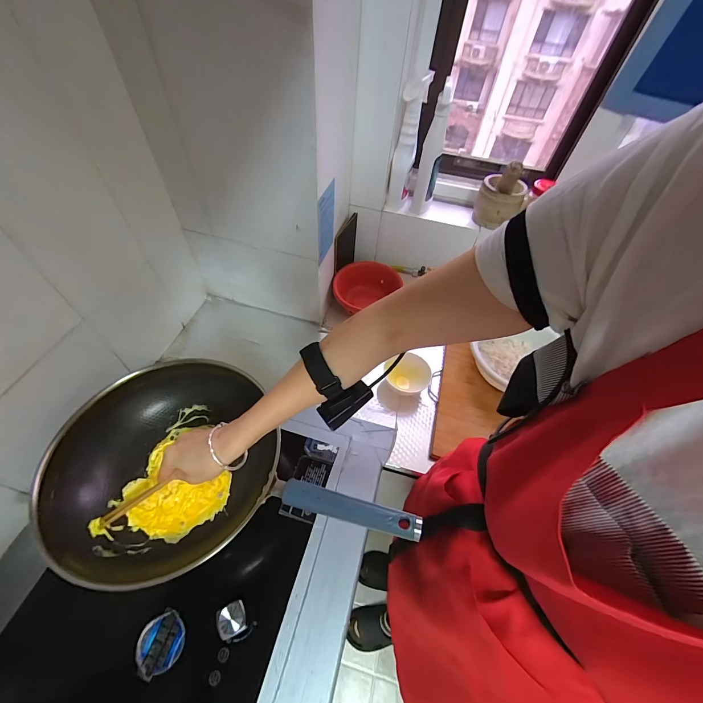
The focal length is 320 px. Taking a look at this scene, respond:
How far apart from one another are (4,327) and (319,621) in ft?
2.10

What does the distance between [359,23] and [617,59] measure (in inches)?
21.37

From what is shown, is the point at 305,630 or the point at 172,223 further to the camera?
the point at 172,223

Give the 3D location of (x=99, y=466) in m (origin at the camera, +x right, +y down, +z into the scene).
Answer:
(-0.393, 0.179, 0.497)

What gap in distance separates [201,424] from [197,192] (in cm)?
45.6

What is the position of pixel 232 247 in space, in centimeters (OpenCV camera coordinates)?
(-27.2, -23.7, 72.5)

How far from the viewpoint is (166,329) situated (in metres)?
0.79

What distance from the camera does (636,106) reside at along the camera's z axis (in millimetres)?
645

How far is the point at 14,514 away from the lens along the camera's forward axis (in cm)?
52.2

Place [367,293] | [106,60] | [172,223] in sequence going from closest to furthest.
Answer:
[106,60] → [172,223] → [367,293]

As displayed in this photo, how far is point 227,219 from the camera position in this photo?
0.66m

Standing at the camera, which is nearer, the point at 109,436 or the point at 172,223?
the point at 109,436

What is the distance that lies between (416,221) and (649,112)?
49.5cm

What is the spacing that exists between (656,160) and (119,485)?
70.0 cm

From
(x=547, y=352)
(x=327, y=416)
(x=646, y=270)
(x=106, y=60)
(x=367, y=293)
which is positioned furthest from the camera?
(x=367, y=293)

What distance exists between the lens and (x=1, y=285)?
45.4 centimetres

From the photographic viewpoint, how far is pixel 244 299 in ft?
2.81

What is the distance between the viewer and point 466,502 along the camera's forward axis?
388 millimetres

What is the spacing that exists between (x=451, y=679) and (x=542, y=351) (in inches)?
18.02

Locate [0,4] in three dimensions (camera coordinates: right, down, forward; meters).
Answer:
(-0.404, -0.399, 0.366)

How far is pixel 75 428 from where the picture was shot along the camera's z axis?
0.48 m

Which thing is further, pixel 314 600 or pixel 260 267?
pixel 260 267

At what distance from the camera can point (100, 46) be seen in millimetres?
463
